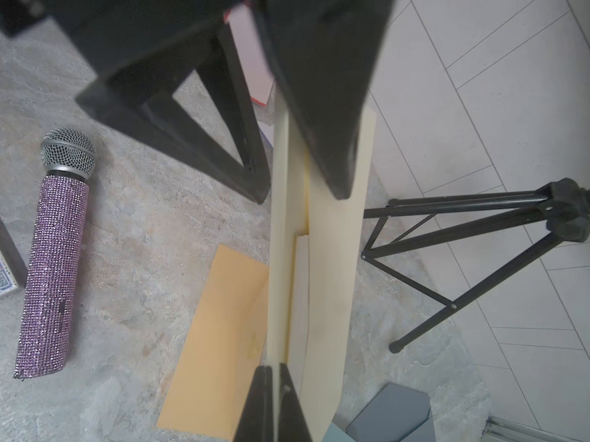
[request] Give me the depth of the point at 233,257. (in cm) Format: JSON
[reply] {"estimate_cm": 36.7}
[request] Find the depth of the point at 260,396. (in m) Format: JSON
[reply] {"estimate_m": 0.072}
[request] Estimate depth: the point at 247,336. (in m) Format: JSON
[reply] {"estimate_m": 0.345}
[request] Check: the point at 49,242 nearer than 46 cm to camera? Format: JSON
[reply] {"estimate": true}
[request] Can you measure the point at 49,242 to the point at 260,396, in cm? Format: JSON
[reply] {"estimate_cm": 28.1}
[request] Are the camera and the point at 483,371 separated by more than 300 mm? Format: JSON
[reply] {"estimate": true}
